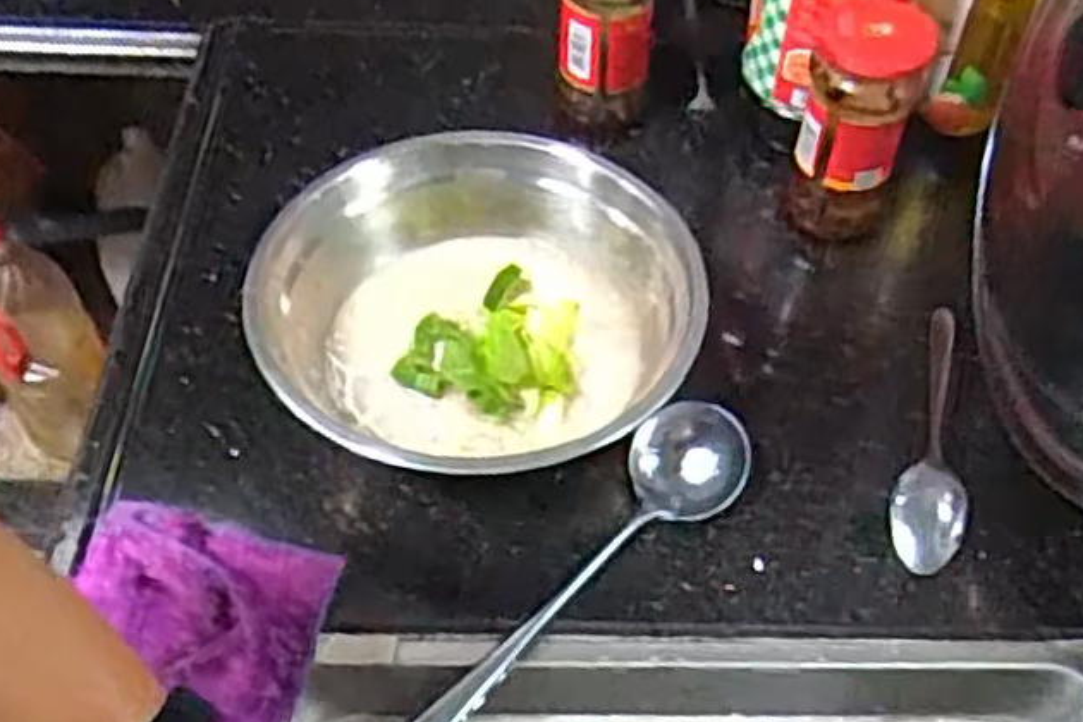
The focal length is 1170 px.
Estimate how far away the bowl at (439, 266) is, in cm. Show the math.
Edges: (241, 301), (710, 301)
Actual size ≈ 25.3 cm
Size in the image = 710 - 241 = 469 px
Distance from the camera = focal length · actual size / size in the image = 1170 · 25.3 / 469 = 63.1 cm
